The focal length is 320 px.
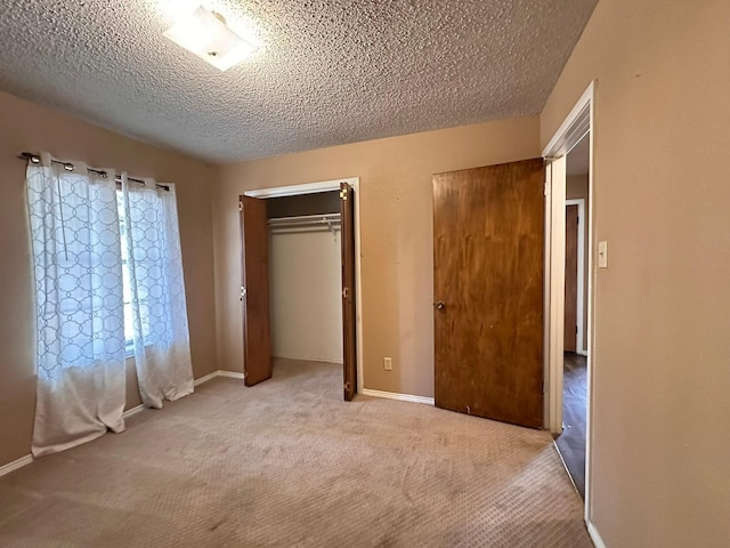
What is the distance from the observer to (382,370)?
308cm

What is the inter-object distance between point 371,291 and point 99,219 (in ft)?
7.39

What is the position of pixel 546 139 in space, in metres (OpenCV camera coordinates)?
(1.30, -0.96, 2.32)

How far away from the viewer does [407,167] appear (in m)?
2.91

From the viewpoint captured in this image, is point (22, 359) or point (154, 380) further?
point (154, 380)

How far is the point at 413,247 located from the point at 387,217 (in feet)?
1.22

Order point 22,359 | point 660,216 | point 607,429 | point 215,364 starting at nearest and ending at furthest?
point 660,216 → point 607,429 → point 22,359 → point 215,364

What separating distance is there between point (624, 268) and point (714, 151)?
0.53 m

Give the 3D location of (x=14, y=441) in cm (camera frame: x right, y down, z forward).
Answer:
(-223, 106, 206)

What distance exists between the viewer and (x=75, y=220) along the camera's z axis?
2334 millimetres

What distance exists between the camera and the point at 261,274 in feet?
11.7

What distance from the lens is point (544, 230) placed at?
2.36 meters

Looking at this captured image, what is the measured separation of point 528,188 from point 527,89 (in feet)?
2.12

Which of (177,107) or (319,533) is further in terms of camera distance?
(177,107)

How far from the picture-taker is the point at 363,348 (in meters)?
3.13

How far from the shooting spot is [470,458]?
2080 millimetres

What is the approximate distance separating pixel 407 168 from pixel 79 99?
2.41 m

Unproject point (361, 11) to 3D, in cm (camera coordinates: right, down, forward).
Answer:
(-2, -117, 144)

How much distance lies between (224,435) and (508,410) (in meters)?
2.16

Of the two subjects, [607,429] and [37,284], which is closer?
[607,429]

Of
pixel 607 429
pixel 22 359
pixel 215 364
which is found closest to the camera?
pixel 607 429

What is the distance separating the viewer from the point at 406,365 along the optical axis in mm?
2986

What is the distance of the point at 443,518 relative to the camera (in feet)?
5.25
